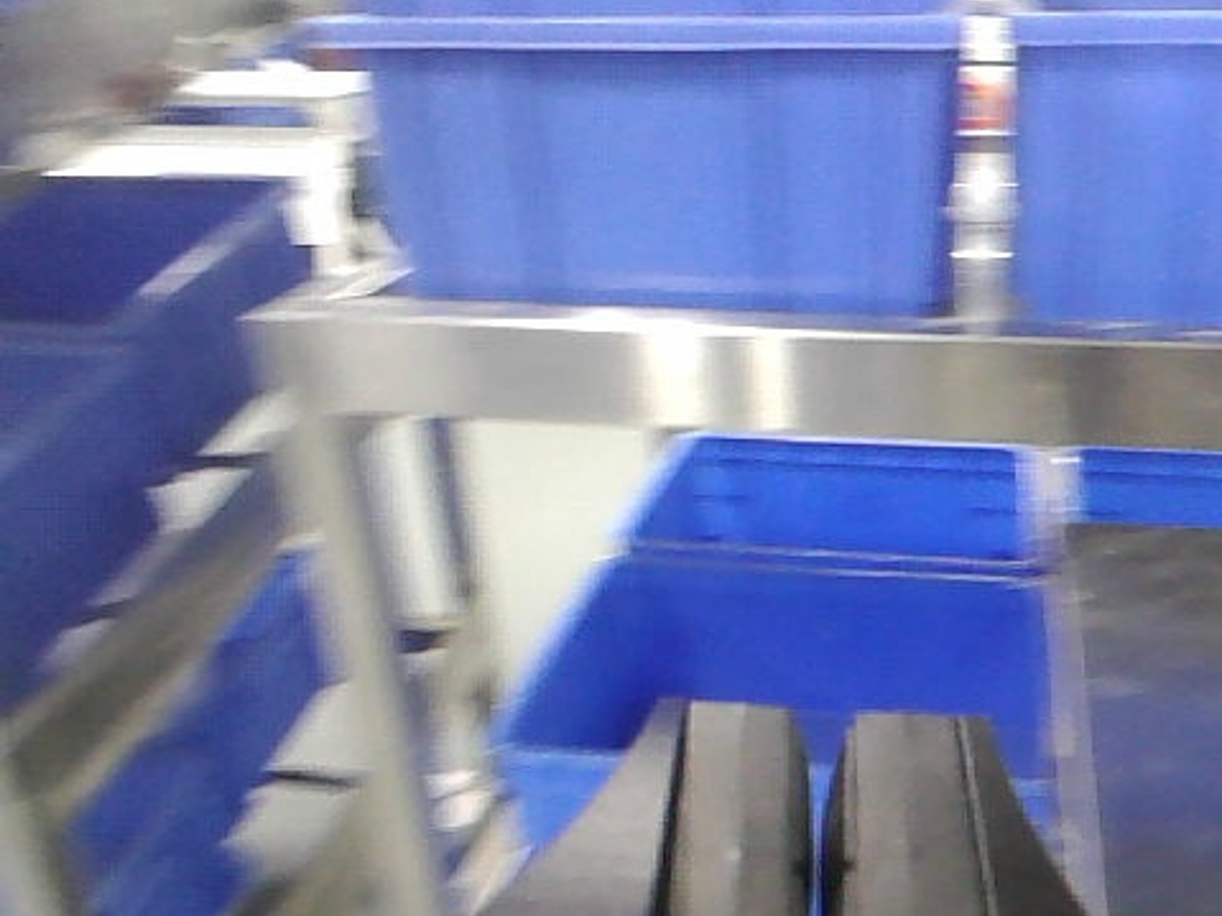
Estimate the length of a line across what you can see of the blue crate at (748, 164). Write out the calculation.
Actual size ~ 32.0 cm
Edges: (383, 164), (950, 164)
Size in the image = 950 - 383 = 567 px
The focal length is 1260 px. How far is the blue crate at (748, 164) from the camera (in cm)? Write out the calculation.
Depth = focal length * actual size / size in the image = 1260 * 32.0 / 567 = 71.1 cm
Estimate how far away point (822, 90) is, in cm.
66.7
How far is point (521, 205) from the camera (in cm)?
69.9
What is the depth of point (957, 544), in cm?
133.9
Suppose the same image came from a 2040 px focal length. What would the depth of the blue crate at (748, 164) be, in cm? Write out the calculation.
Depth = focal length * actual size / size in the image = 2040 * 32.0 / 567 = 115.1 cm
